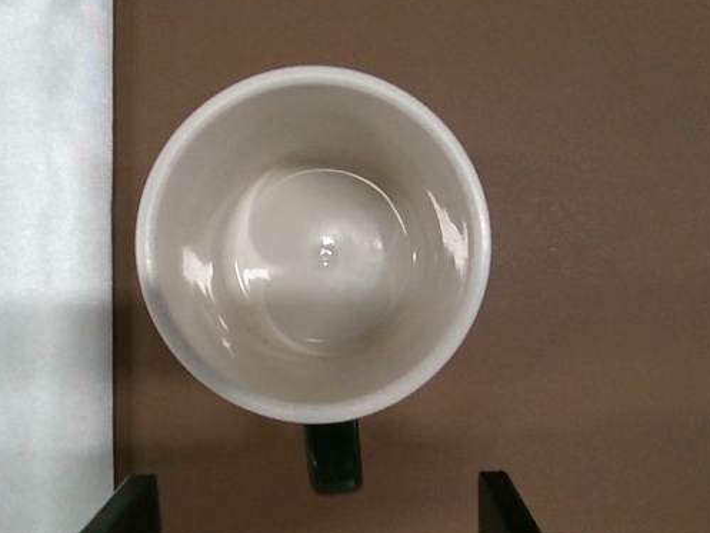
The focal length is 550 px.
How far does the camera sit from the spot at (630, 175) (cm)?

~23.8 cm.

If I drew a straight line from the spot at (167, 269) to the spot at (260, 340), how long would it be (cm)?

~6.1 cm.

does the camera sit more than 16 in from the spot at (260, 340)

No.

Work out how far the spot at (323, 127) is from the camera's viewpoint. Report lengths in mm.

~194 mm.

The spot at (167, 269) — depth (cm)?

~16.9 cm.

